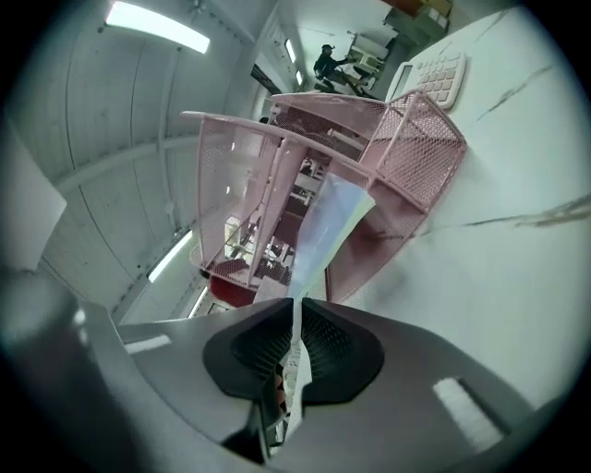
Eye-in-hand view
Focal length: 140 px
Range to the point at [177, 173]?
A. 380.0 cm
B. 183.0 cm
B
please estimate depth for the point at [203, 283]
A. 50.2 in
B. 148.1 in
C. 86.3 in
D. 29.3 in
B
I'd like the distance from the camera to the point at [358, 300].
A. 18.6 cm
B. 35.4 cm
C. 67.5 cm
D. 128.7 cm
A
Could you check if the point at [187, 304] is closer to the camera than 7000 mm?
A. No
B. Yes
B
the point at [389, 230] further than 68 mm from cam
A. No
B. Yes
B
